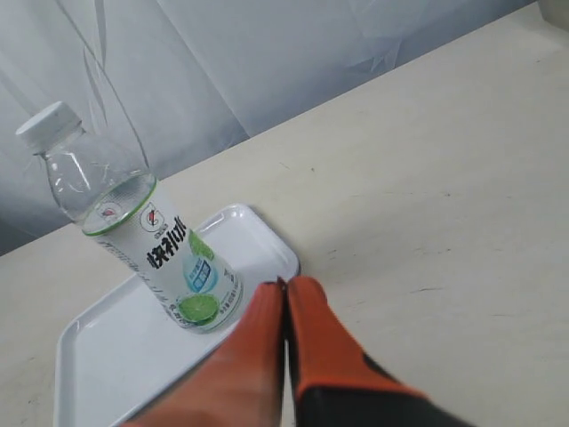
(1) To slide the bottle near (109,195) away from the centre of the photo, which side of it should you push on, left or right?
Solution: right
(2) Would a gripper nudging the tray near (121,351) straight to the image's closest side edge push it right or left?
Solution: left
